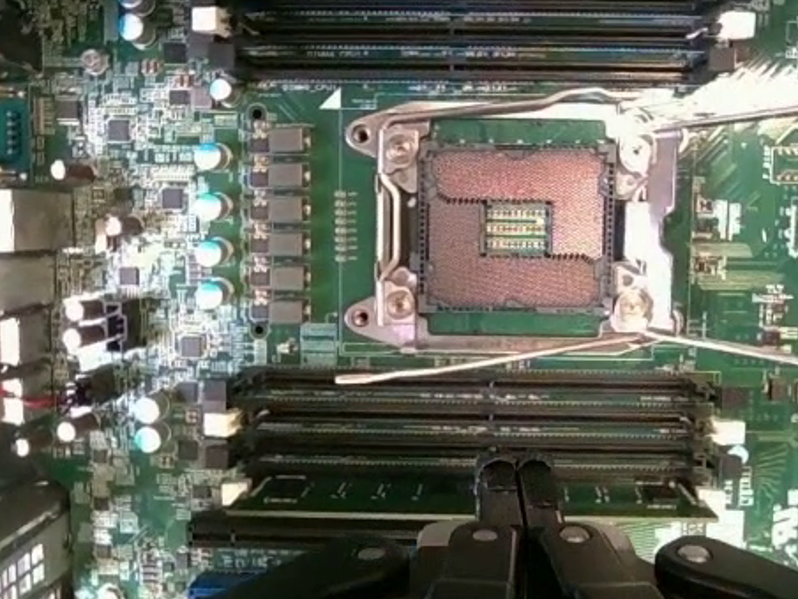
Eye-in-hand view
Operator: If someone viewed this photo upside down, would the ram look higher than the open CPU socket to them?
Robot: yes
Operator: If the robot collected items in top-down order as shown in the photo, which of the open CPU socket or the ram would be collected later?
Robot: the ram
